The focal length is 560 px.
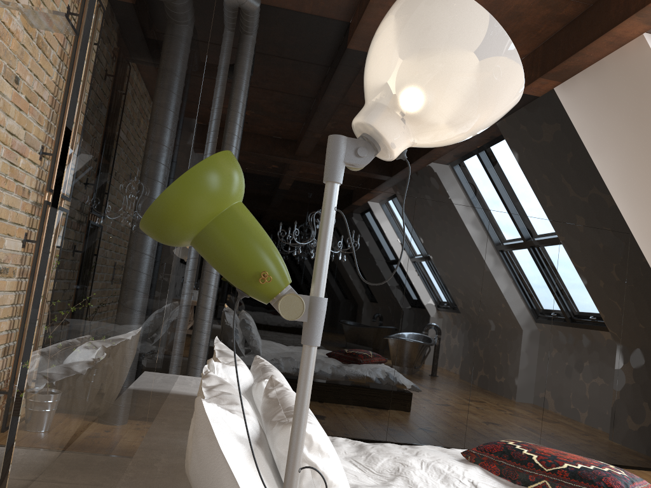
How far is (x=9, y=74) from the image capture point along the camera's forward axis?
9.51 ft

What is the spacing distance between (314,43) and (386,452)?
3.34 meters

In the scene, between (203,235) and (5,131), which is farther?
(5,131)

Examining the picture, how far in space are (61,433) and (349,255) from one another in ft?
12.2

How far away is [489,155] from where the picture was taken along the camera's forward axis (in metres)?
4.81

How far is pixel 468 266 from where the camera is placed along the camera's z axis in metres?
4.71

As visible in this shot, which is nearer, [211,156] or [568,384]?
[211,156]

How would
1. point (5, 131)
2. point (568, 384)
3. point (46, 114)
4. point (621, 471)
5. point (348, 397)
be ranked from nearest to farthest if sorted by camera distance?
point (621, 471), point (5, 131), point (46, 114), point (348, 397), point (568, 384)

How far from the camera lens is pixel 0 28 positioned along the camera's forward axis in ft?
8.94

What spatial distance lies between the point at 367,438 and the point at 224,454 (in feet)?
11.4

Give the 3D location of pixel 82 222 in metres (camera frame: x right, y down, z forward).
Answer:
(-0.35, -0.03, 0.81)

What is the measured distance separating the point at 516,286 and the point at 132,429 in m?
3.79

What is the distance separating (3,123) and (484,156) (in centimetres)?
356

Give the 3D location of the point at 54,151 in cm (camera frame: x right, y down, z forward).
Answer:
(-168, -58, 351)

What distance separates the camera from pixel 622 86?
14.0ft

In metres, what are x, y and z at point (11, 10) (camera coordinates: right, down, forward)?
(-1.57, -1.17, 2.82)

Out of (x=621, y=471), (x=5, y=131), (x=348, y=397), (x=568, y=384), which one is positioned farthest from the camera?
(x=568, y=384)

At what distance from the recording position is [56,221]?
0.70 meters

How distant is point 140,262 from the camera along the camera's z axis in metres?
1.36

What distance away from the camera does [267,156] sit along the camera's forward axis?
14.7ft

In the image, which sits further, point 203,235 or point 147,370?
point 147,370

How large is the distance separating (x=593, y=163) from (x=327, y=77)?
2456 mm

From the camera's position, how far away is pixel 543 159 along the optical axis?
16.0 feet
